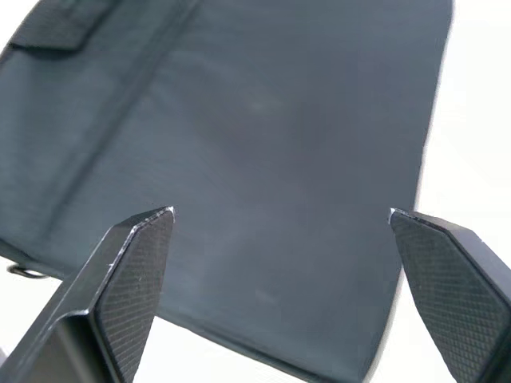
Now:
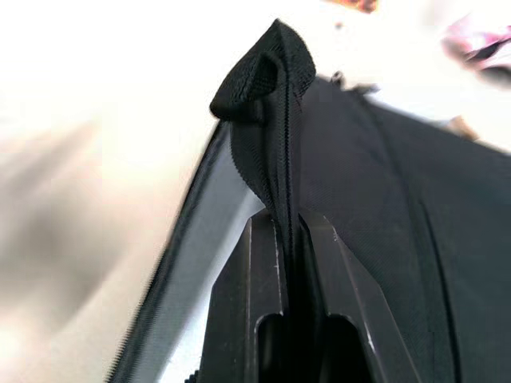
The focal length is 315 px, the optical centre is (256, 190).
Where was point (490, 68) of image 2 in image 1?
out of view
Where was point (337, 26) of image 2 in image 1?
out of view
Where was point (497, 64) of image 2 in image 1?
out of view
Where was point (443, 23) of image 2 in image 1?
out of view
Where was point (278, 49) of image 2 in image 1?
moved
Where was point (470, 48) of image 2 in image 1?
out of view
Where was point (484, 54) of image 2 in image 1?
out of view
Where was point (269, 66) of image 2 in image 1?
out of view
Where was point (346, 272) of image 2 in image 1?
on the gripper
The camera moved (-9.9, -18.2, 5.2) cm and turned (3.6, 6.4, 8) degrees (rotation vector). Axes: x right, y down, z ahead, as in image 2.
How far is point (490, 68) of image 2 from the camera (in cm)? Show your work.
In image 1: out of view, so can't triangulate
Estimated depth ≈ 39.8 cm
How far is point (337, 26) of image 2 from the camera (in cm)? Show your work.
In image 1: out of view, so can't triangulate
Estimated depth ≈ 39.3 cm
